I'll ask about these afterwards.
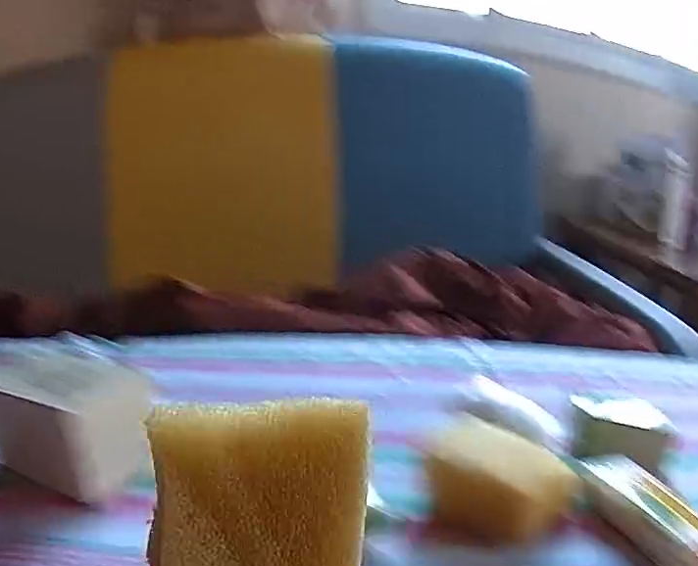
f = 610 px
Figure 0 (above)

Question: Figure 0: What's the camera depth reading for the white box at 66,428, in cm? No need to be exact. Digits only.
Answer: 24

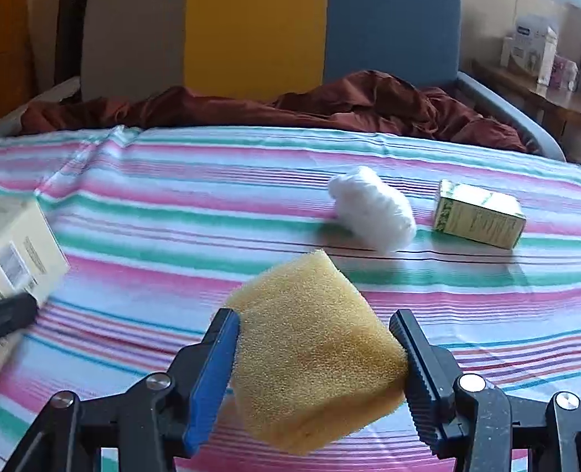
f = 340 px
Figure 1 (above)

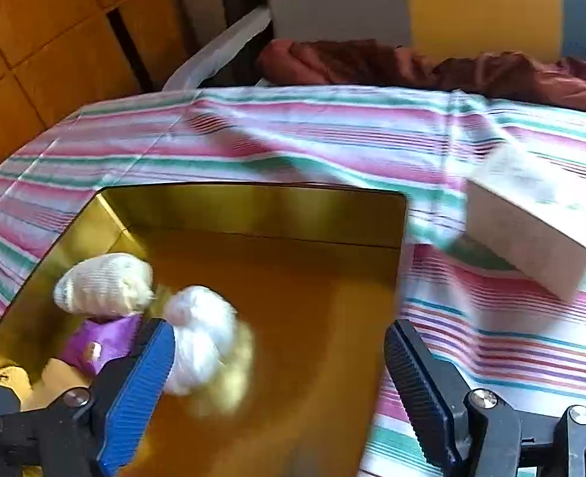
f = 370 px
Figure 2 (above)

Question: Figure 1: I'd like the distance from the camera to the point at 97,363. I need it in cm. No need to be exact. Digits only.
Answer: 14

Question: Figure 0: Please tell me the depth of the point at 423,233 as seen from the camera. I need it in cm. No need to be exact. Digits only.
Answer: 103

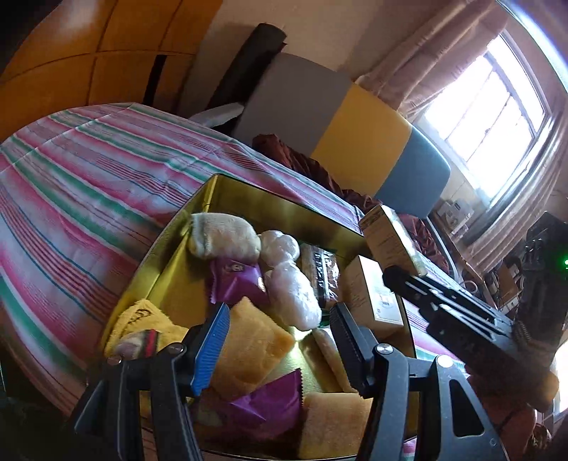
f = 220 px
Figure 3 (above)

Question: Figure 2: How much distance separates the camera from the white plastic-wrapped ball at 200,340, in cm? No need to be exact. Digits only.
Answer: 20

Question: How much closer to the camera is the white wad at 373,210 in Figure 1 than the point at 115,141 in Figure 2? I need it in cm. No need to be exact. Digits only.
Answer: 27

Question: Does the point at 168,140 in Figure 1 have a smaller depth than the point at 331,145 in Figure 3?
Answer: yes

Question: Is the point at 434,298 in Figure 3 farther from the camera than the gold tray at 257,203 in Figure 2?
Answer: no

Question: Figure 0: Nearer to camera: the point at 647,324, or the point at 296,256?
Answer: point at 647,324

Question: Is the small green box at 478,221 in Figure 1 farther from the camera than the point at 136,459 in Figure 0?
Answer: no

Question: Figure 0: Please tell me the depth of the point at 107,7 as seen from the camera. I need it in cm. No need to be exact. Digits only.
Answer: 114

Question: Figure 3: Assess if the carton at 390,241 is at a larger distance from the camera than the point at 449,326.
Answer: yes

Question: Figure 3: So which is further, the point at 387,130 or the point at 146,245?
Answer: point at 387,130

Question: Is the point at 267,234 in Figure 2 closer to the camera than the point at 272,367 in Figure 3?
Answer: no

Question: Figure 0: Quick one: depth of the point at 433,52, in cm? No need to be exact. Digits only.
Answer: 106

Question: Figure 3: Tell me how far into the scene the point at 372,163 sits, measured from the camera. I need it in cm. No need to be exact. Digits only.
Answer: 92

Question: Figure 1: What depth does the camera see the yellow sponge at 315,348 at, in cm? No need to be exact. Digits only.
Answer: 10

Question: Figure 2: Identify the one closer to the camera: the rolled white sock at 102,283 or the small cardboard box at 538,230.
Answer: small cardboard box

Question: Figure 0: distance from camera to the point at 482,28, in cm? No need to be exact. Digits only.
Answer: 134

